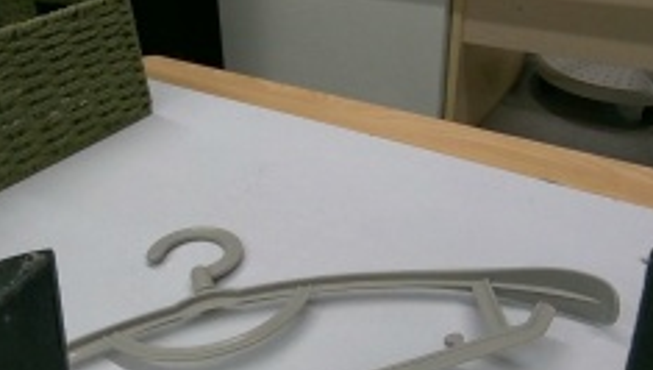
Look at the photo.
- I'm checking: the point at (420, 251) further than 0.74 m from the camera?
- No.
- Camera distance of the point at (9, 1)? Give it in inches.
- Somewhere near 25.7 in.
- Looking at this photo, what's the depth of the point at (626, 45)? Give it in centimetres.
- 137.3 cm, roughly.
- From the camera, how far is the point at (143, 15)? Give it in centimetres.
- 155.2 cm, roughly.
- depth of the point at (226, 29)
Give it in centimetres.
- 186.4 cm, roughly.
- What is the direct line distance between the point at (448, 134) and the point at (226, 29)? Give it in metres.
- Close to 1.436 m.
